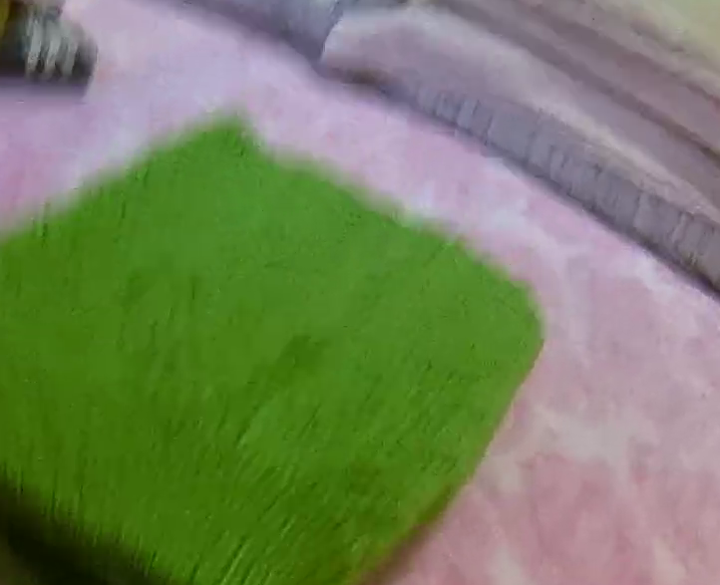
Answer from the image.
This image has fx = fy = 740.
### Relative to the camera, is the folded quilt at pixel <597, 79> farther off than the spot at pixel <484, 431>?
yes

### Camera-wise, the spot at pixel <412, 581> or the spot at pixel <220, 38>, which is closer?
the spot at pixel <412, 581>

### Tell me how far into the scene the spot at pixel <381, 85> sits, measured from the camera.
around 832 millimeters

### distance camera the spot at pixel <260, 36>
around 913 millimeters

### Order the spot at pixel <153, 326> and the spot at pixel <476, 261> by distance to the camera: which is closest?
the spot at pixel <153, 326>

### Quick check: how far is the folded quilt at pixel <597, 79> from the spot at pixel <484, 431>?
around 598 millimeters

